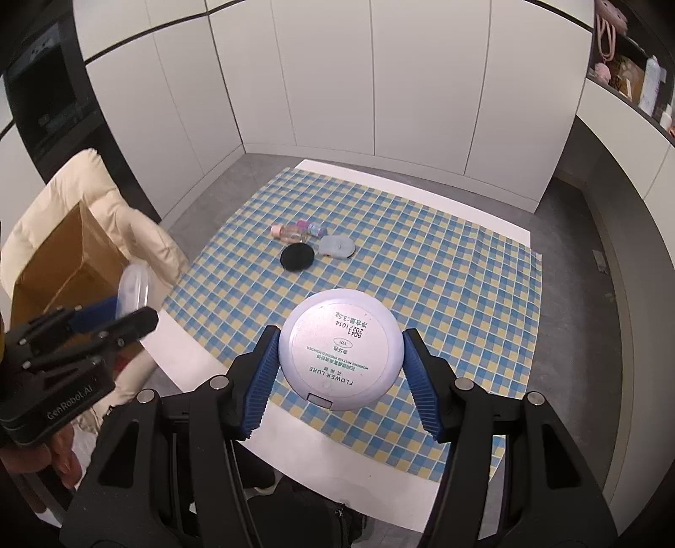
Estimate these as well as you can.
round white compact visible	1.
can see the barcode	0.
